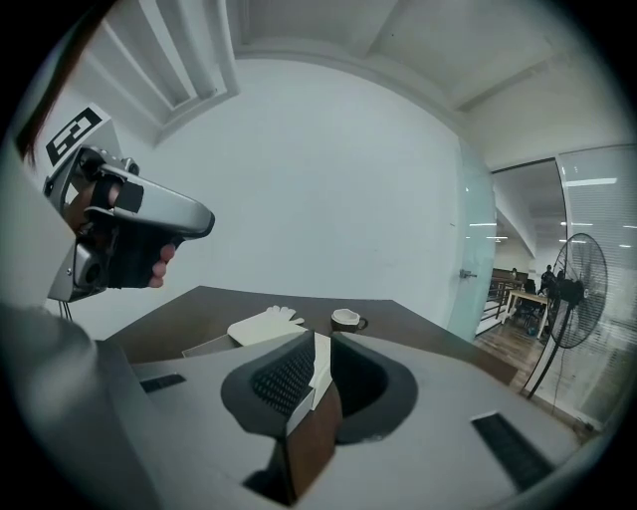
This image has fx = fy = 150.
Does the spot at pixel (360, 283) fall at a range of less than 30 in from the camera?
No
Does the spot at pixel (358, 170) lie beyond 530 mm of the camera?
Yes
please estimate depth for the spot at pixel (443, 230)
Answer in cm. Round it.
Approximately 110 cm
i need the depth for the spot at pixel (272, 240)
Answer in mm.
Approximately 817 mm
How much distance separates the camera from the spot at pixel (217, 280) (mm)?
Approximately 772 mm
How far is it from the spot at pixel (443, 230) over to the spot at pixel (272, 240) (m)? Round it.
Approximately 1.38 m
